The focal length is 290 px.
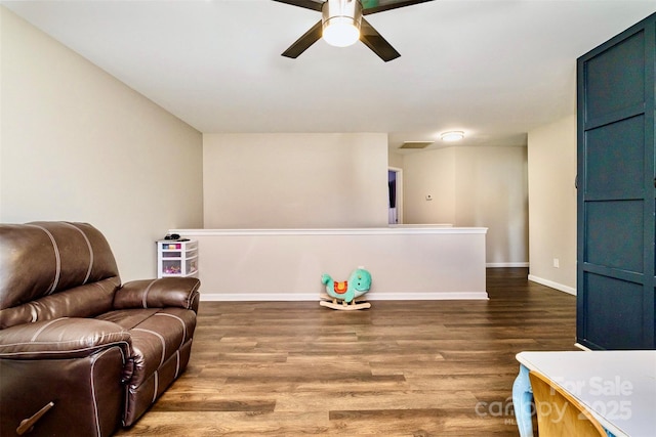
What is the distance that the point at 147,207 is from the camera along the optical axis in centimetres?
333

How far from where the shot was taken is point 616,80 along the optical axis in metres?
2.19

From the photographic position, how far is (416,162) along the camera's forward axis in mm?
6559

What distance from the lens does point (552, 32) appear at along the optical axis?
213 centimetres

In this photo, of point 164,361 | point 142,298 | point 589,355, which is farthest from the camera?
point 142,298

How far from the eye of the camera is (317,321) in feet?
10.3

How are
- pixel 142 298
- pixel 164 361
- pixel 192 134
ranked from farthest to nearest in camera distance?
pixel 192 134 > pixel 142 298 > pixel 164 361

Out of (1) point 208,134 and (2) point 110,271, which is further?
(1) point 208,134

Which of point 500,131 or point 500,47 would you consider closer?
point 500,47

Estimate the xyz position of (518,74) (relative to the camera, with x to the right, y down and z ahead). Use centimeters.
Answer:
(180, -137, 277)

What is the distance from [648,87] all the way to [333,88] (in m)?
2.40

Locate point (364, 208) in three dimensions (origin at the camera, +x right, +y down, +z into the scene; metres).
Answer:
(0.61, -0.17, 4.91)

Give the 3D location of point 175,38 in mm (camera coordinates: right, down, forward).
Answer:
(-1122, -1329, 2160)

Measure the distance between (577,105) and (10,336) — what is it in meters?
3.99

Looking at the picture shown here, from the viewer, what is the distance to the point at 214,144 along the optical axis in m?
4.82

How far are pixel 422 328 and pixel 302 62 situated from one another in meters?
2.74

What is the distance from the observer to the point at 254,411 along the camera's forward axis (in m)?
1.70

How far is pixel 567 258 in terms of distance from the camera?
4223mm

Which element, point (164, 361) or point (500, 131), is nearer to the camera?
point (164, 361)

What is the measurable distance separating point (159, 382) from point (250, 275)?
7.38 ft

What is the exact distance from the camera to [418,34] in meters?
2.15

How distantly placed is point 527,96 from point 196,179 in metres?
4.56

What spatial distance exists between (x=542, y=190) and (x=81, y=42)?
588cm
